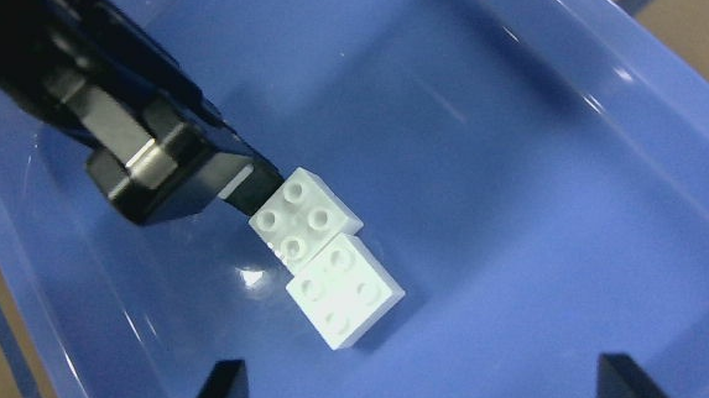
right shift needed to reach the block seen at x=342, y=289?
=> Nope
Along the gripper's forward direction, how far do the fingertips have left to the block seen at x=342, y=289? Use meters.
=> 0.06 meters
